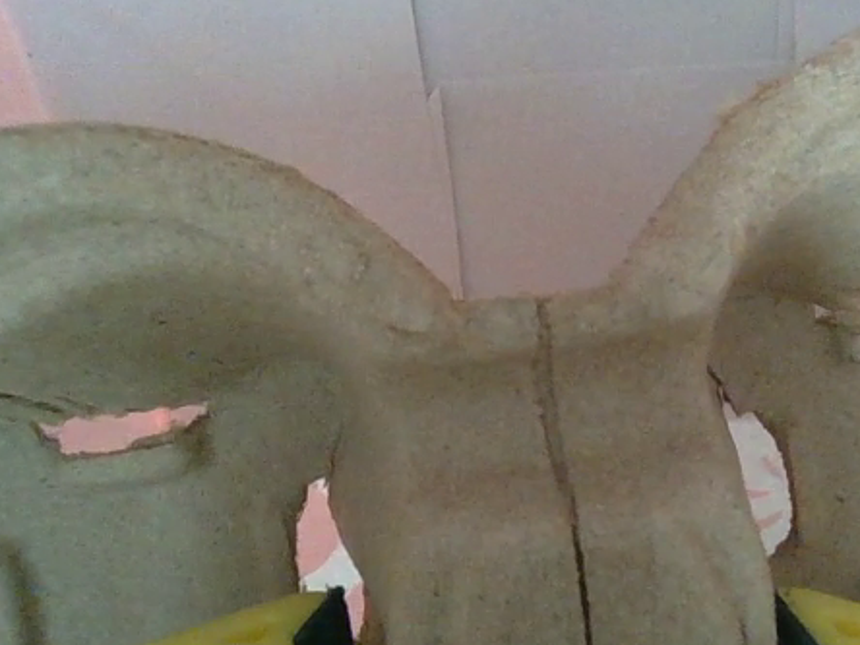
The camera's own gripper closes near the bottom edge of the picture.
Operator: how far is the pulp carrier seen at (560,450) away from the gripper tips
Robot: Looks like 0.036 m.
